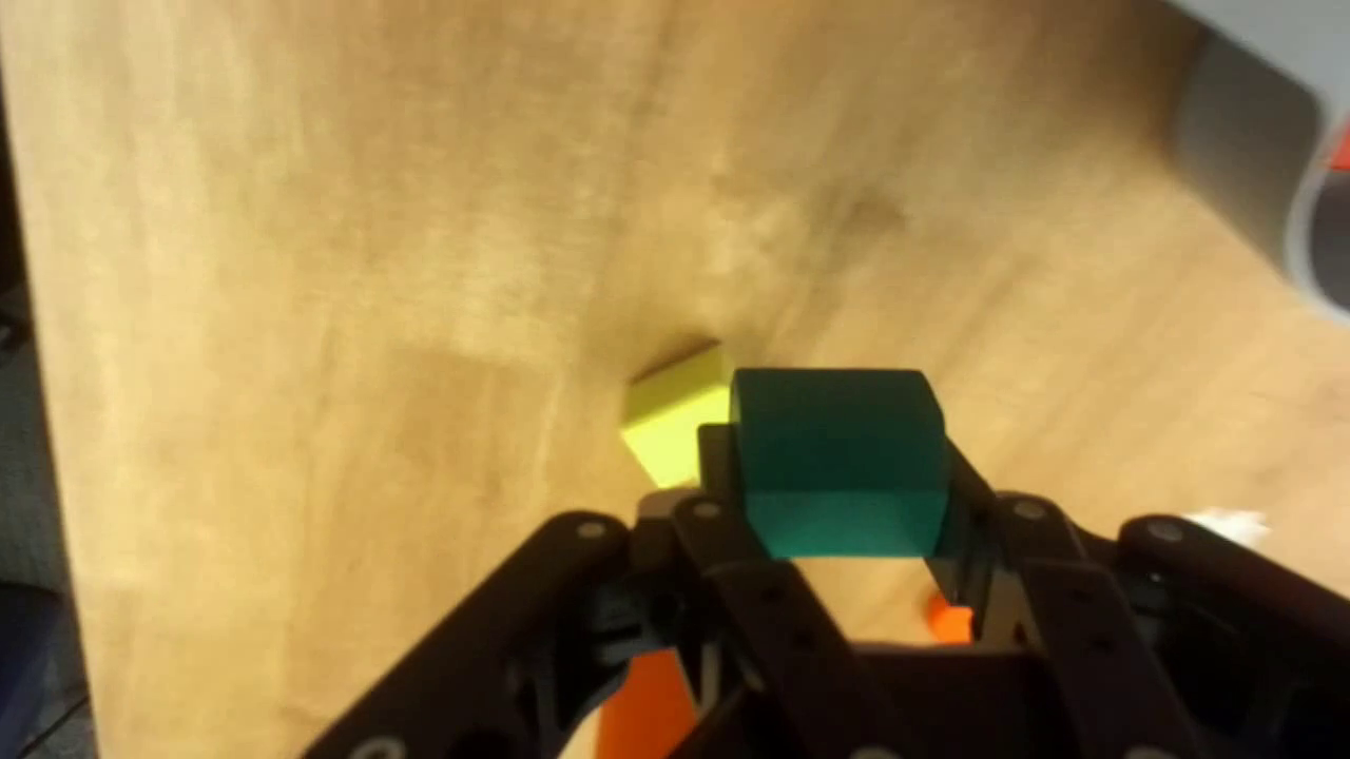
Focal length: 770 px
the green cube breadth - 1.6in.
